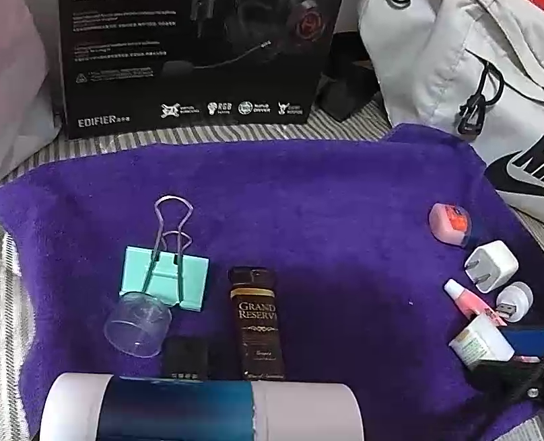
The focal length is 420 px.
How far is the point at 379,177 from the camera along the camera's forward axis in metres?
0.308

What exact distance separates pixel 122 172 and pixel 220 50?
0.131 metres

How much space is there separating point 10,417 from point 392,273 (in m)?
0.229

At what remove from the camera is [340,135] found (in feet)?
1.241

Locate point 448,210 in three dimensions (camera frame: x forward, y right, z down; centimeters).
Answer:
(29.0, 13.2, -1.3)

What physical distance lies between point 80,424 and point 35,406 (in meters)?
0.068

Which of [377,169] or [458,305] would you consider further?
[377,169]

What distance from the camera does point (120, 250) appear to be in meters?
0.213

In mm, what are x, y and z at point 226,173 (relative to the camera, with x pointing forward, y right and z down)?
(256, -28, -29)

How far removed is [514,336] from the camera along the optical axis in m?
0.210

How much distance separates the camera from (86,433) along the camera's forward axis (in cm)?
7.1

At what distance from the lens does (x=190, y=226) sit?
24.1cm

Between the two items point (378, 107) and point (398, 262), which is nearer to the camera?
point (398, 262)

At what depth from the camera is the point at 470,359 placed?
20.2 centimetres

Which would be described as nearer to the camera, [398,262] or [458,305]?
[458,305]

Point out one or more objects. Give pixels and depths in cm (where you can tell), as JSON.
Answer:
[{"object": "teal binder clip", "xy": [168, 277], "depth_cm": 19.7}, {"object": "black stick", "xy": [185, 358], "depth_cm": 16.9}, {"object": "grey Nike bag", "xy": [532, 113]}, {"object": "clear cap", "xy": [138, 325]}, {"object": "brown tube", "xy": [259, 325], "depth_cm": 19.2}, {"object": "purple towel", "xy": [343, 220], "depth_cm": 27.8}]

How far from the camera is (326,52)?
329 millimetres

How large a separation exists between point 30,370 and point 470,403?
22.2 centimetres
